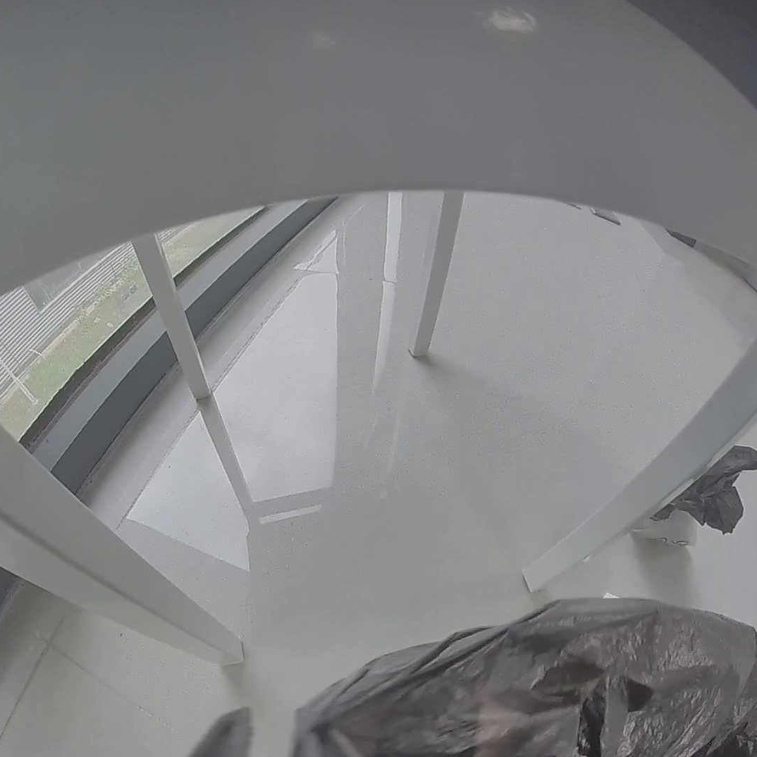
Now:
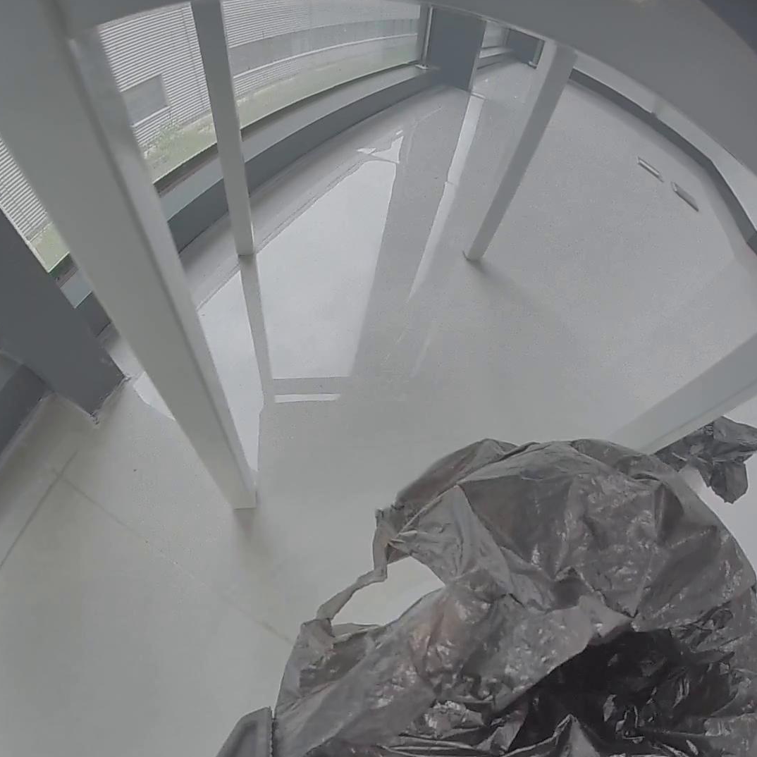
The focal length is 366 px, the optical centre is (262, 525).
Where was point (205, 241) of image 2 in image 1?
[161, 392]
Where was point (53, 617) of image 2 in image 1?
out of view
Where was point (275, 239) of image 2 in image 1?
[229, 374]
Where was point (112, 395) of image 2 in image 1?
hidden
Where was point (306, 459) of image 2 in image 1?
[287, 601]
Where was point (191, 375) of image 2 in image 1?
[127, 606]
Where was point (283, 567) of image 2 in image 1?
[280, 717]
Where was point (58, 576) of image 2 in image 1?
[58, 743]
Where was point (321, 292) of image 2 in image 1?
[278, 423]
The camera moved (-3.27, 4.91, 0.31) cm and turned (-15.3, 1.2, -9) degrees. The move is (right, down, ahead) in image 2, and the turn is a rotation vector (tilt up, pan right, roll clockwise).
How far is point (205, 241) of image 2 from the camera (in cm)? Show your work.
Same point in image 1: (161, 392)
Lens distortion: too large to triangulate
Depth ≈ 44.6 cm
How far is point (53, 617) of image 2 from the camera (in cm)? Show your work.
Same point in image 1: out of view, so can't triangulate
Depth ≈ 36.1 cm
